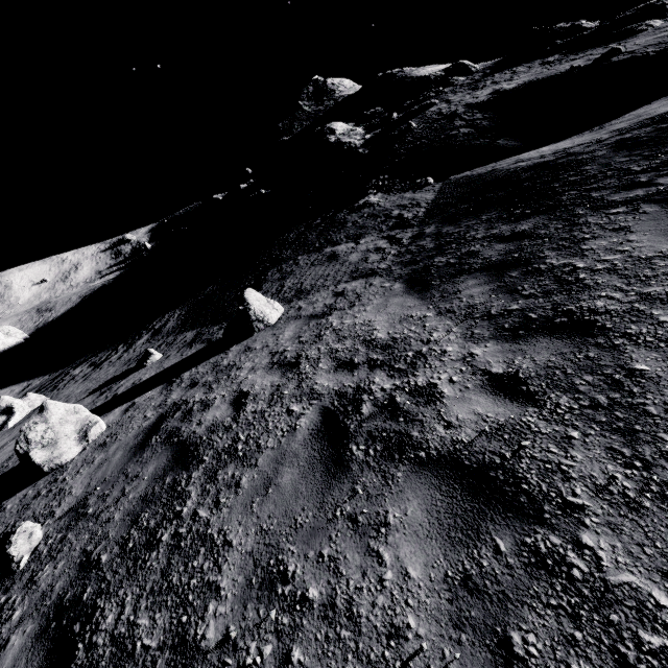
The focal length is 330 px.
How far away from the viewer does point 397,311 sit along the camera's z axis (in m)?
6.11

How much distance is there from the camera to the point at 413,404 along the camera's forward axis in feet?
12.1

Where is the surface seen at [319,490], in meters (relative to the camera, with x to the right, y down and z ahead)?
(-0.14, 1.50, 3.22)

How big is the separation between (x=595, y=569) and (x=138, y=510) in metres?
4.71

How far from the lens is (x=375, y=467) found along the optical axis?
316 cm

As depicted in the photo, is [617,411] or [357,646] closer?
[357,646]

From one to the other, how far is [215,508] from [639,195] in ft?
25.1

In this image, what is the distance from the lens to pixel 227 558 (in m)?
3.03

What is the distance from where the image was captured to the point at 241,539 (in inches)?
124

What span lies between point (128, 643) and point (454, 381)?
3.81 metres

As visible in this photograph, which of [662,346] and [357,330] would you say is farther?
[357,330]

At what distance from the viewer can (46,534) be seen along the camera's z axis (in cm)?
477

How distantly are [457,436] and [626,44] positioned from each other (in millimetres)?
27067

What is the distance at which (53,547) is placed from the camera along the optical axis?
14.6 feet

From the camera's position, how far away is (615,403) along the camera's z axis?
8.81ft

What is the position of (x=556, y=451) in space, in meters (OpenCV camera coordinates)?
(1.71, 0.90, 2.56)

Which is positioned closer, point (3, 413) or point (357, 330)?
point (357, 330)

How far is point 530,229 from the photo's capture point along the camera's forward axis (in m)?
6.23

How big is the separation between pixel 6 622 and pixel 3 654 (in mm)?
474

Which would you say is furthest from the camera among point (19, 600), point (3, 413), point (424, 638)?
point (3, 413)

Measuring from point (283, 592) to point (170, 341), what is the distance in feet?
42.1

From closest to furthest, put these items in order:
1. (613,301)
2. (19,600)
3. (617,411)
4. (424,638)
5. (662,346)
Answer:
(424,638), (617,411), (662,346), (613,301), (19,600)

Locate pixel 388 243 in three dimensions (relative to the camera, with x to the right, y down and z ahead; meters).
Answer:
(1.78, -2.94, 10.87)
